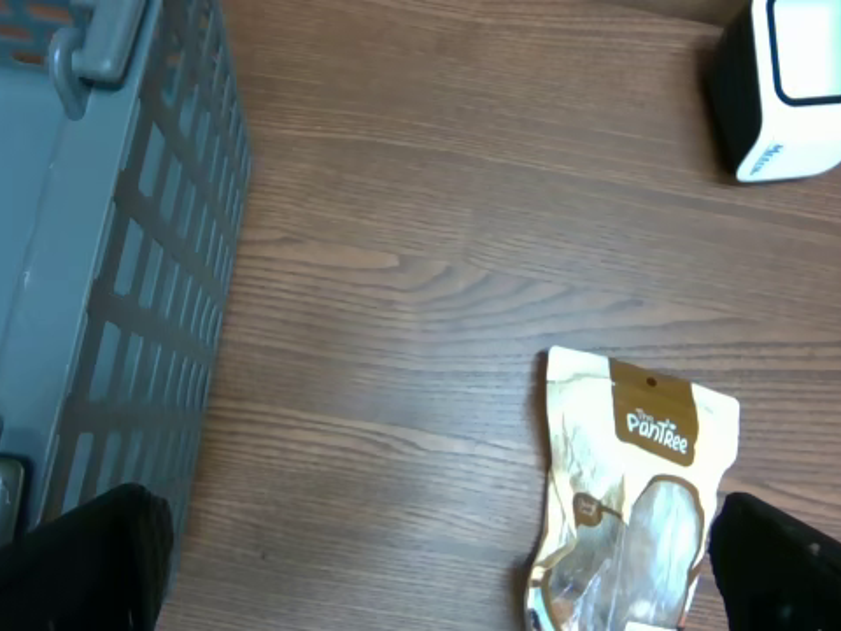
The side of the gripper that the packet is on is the right.
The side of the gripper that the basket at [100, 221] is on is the left.
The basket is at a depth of 6.1 in.
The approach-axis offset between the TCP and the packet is 9.1 in.
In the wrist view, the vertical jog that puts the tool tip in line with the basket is 1.1 in up.
